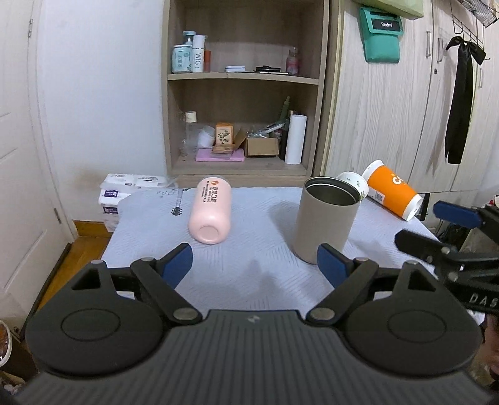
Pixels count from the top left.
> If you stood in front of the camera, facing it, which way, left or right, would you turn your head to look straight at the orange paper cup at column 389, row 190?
Left
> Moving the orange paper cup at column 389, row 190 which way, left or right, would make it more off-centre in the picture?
Right
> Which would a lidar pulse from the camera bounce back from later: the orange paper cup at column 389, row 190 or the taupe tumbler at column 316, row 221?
The orange paper cup
